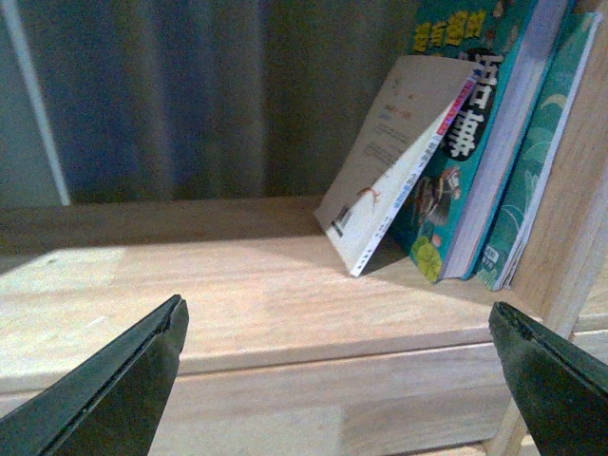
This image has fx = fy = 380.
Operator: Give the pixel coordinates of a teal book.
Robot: (469, 142)
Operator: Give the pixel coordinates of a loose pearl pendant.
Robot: I don't see the loose pearl pendant anywhere in the frame.
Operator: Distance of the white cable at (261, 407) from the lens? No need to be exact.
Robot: I don't see the white cable anywhere in the frame.
